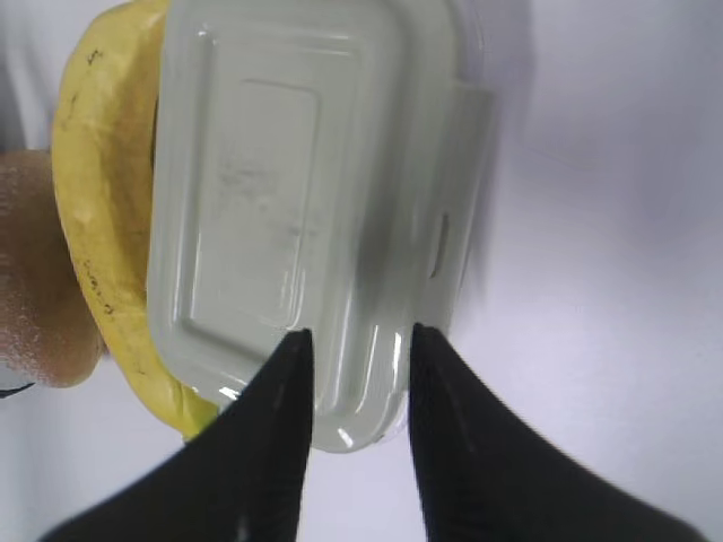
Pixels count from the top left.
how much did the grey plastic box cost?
can't tell from the photo

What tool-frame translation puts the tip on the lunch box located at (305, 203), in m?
left 0.014, up 0.021, forward 0.048

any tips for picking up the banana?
hold it gently around the middle so it doesn't bruise.

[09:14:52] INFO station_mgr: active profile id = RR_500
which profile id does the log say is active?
RR_500

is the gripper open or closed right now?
open, the fingers are apart

